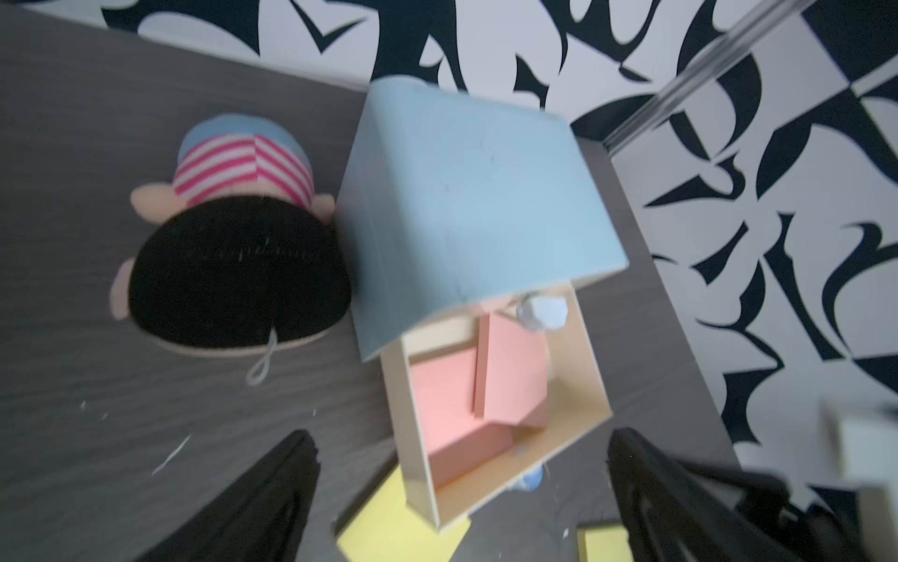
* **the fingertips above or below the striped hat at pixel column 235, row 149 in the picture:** Below.
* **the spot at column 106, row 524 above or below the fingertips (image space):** Below.
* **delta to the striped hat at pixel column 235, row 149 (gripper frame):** Left: 15.1 centimeters / up: 6.1 centimeters / forward: 16.5 centimeters.
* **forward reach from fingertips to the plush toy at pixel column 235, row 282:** 8.5 centimeters.
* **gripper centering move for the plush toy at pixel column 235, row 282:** Left: 11.8 centimeters / up: 0.7 centimeters.
